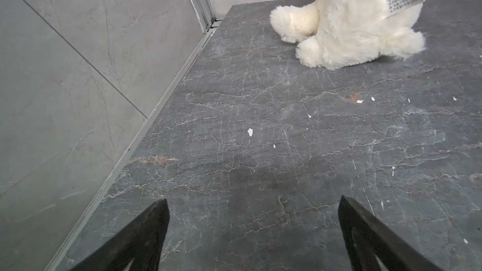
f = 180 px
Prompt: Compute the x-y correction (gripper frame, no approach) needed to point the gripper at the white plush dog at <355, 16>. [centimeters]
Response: Right 10.3 cm; up 8.7 cm

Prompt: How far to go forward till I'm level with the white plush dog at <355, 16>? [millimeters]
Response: ~138 mm

